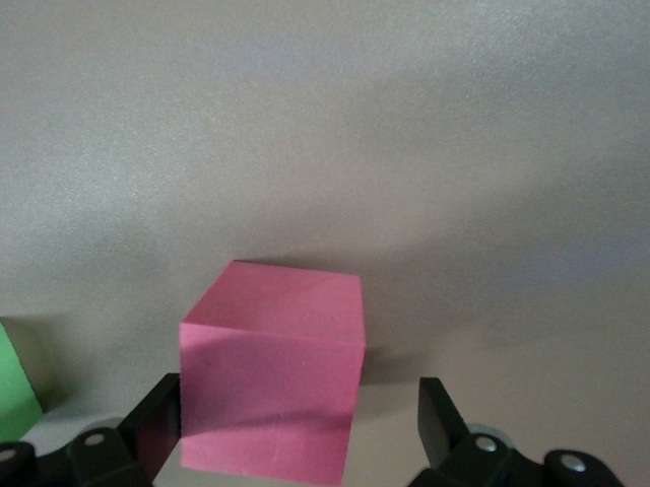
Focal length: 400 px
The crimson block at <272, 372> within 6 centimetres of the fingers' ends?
Yes.
